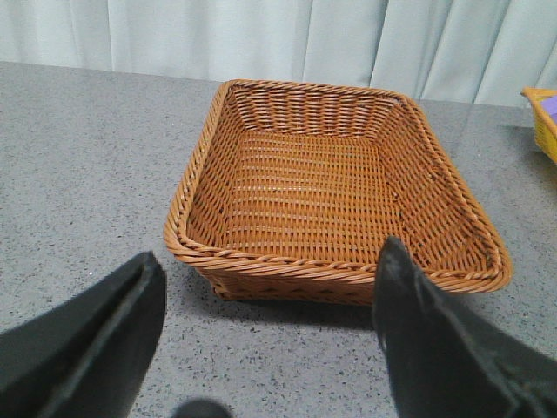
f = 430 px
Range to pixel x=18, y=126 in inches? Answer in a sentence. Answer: The camera sees pixel x=18, y=126 at a depth of 20.8 inches.
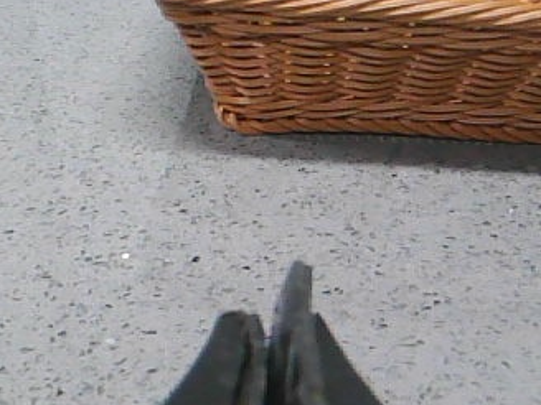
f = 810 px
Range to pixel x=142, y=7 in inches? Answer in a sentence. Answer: The camera sees pixel x=142, y=7 at a depth of 17.5 inches.
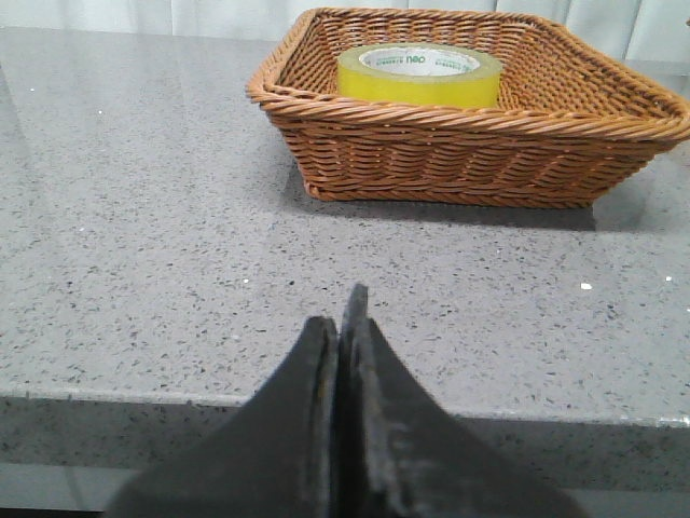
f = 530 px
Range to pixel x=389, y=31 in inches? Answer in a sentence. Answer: The camera sees pixel x=389, y=31 at a depth of 21.5 inches.
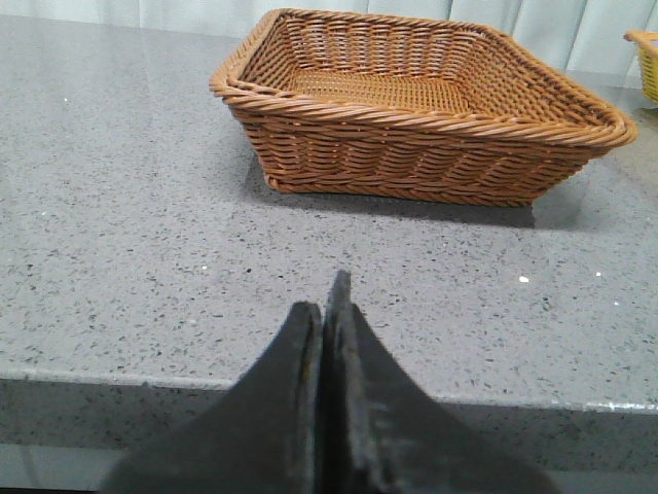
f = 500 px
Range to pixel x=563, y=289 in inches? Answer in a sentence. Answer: The camera sees pixel x=563, y=289 at a depth of 10.0 inches.
